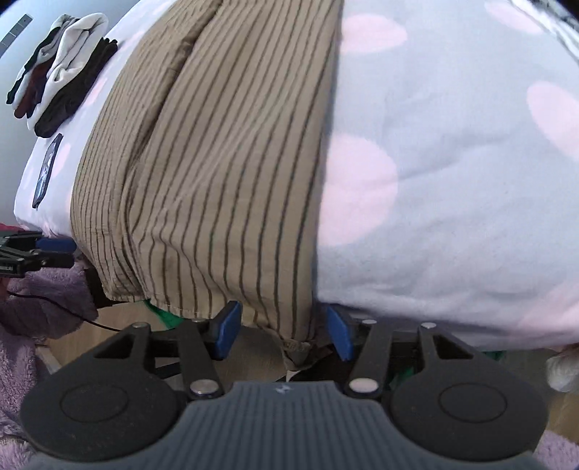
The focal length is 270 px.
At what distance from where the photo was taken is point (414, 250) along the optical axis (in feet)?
0.416

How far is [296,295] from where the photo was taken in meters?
0.147

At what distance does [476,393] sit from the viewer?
0.045m

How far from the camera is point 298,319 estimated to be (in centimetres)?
15.0

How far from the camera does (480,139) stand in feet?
0.400

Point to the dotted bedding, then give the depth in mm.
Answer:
(452,180), 125 mm

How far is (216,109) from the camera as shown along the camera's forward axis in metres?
0.190

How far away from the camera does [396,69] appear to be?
0.152m

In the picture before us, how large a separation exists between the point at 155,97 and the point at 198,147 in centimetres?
9.4

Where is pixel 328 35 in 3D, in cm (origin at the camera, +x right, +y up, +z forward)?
(3.4, 16.9, 16.9)

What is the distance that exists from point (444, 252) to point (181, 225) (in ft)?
0.518

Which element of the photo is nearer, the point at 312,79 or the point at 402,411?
the point at 402,411

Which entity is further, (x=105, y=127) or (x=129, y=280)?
(x=105, y=127)

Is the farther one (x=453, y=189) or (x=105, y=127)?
(x=105, y=127)

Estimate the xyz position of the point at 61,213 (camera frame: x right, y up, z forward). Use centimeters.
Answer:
(-32.5, 4.5, 29.3)

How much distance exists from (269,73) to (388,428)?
0.218 metres

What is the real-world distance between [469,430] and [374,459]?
0.87 inches

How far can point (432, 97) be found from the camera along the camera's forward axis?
13.8 centimetres
